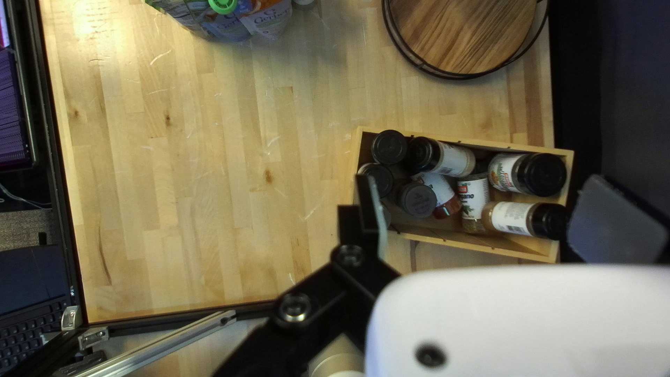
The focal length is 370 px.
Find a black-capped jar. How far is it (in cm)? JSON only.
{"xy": [527, 173], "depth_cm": 45.3}
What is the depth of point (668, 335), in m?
0.068
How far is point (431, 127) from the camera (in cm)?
58.0
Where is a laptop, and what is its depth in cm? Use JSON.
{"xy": [36, 300], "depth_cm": 76.6}
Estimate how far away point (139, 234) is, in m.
0.570
